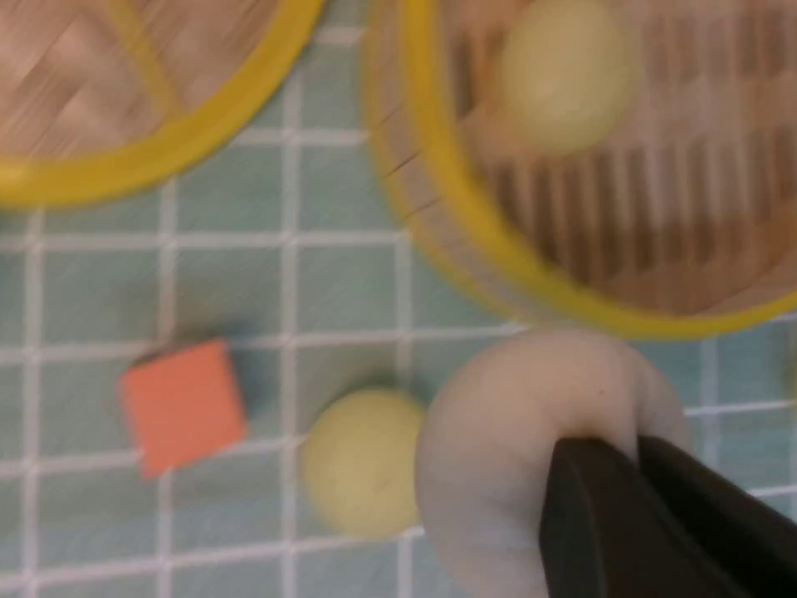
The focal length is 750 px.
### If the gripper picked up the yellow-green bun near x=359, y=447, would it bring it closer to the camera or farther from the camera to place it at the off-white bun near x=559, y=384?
closer

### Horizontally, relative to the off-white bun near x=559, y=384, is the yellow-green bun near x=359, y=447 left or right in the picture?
left

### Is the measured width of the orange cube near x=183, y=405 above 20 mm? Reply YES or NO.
YES.

